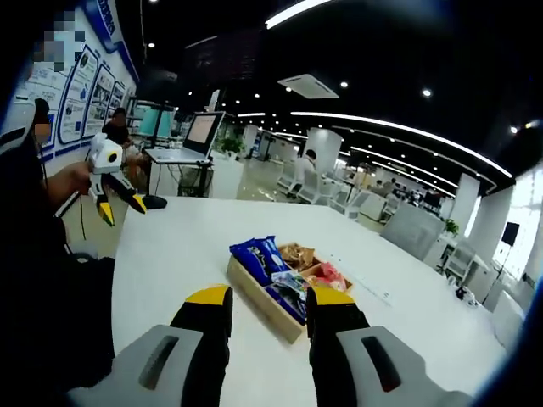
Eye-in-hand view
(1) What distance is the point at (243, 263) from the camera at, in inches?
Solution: 12.8 in
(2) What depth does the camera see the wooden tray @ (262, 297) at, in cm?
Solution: 27.2 cm
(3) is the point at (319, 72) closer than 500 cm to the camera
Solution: Yes
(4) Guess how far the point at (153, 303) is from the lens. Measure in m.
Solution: 0.211 m
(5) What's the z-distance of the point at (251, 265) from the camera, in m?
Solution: 0.318 m
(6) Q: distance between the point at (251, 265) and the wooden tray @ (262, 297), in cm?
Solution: 6.6 cm
